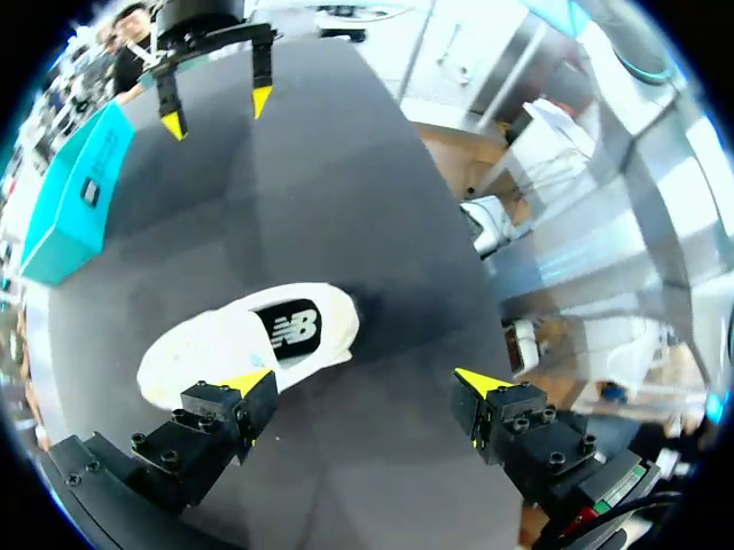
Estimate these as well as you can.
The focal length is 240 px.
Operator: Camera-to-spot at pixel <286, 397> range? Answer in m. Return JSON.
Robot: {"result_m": 0.256}
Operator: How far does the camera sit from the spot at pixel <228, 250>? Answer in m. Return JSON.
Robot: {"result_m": 0.288}
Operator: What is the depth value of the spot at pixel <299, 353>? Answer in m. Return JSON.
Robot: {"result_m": 0.236}
